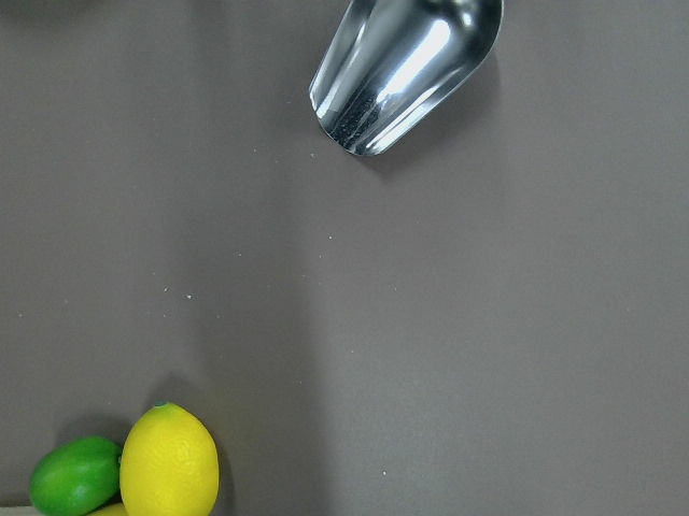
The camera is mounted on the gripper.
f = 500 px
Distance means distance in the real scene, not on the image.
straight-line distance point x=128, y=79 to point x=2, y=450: 13 in.
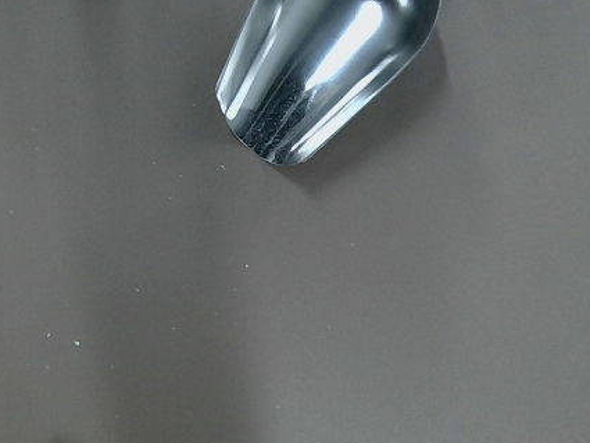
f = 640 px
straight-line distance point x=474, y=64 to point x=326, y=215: 5 in.
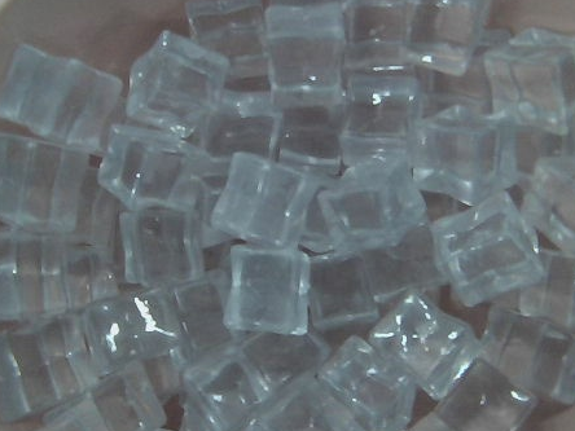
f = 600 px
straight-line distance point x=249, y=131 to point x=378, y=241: 2 in.
